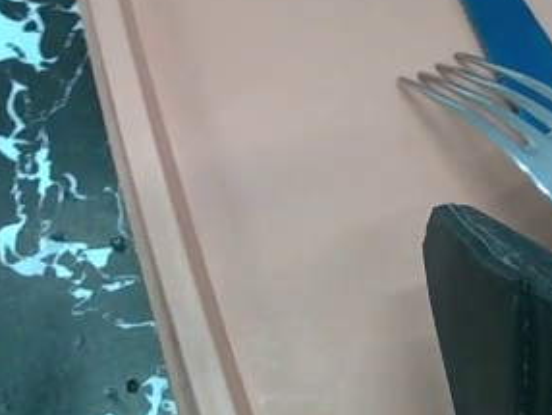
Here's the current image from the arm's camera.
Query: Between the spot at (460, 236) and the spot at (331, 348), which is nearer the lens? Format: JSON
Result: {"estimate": "spot at (460, 236)"}
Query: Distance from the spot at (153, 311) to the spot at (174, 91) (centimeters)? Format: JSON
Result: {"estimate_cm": 5.8}
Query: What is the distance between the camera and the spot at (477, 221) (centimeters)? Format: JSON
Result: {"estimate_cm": 13.2}
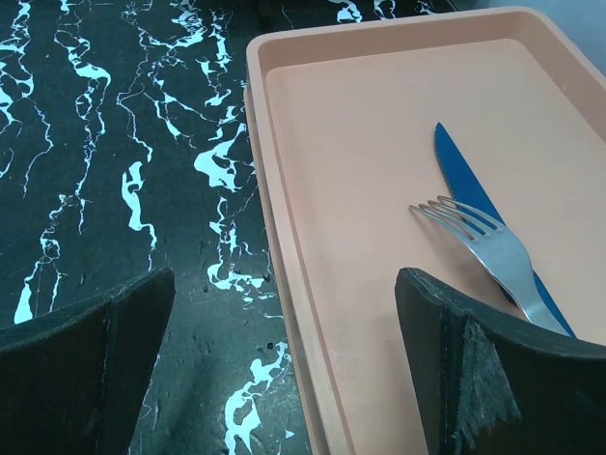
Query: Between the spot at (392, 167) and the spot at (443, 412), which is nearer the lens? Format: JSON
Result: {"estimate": "spot at (443, 412)"}
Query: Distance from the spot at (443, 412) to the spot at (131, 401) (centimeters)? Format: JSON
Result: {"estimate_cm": 8.8}
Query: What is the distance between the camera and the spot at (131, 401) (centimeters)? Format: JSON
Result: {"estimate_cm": 10.9}
